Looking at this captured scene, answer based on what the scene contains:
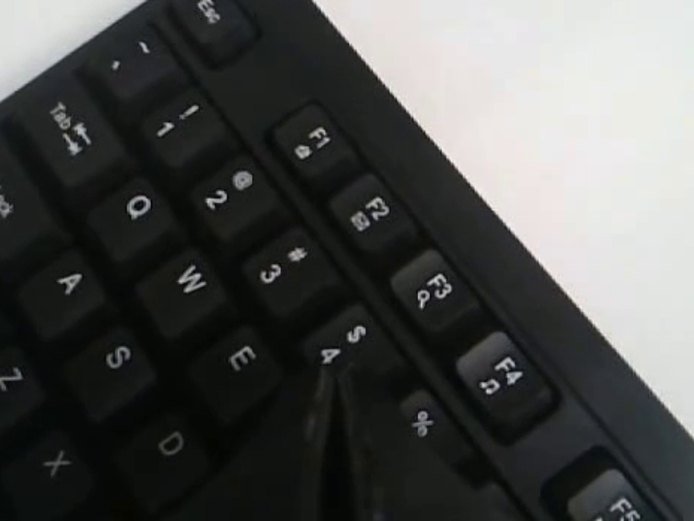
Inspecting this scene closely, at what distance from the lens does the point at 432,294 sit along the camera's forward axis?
136 millimetres

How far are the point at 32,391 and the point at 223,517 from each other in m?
0.081

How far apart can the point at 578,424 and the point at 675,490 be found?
0.059ft

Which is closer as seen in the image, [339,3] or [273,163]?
[273,163]

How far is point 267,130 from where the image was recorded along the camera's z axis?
149 millimetres

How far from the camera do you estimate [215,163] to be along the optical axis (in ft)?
0.481

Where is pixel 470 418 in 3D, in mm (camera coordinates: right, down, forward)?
(22, 28, 131)

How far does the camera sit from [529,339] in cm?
13.4

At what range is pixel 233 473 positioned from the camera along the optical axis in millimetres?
82

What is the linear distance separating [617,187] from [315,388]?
85mm

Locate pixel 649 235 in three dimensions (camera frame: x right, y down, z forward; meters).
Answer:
(0.061, -0.005, 0.151)

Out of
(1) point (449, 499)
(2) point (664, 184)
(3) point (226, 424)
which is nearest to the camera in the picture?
(1) point (449, 499)

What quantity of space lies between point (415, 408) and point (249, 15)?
0.292 feet

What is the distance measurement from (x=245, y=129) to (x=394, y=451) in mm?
83

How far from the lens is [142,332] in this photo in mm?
139

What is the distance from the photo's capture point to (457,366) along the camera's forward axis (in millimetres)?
132

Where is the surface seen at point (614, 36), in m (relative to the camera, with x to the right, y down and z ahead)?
(0.058, -0.049, 0.164)

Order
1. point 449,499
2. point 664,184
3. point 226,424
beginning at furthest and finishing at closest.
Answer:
1. point 664,184
2. point 226,424
3. point 449,499

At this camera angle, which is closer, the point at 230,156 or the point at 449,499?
the point at 449,499

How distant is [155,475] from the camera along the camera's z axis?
5.16 inches

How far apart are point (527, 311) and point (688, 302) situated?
0.116 feet

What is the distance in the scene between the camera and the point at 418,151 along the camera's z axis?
0.146 meters

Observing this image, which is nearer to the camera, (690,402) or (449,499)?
(449,499)
